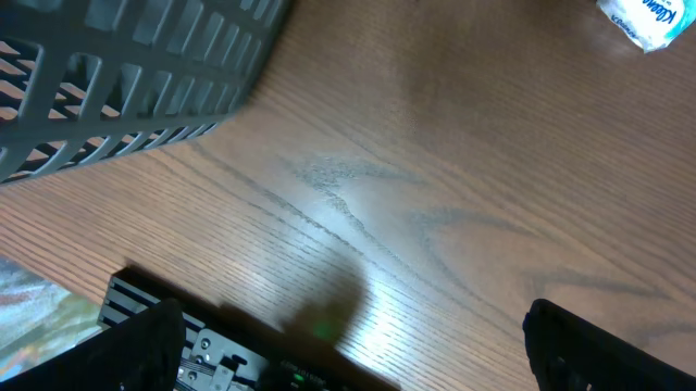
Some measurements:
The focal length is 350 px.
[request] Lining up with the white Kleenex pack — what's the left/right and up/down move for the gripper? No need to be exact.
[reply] right by 20cm / up by 7cm
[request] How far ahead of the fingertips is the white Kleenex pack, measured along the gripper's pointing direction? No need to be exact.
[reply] 19cm
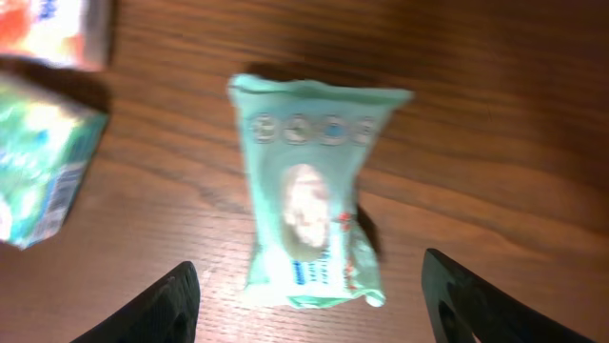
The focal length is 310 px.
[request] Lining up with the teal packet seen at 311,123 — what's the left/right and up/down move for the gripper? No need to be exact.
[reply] right by 0cm / up by 3cm
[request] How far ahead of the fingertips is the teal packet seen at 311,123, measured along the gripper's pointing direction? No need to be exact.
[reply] 7cm
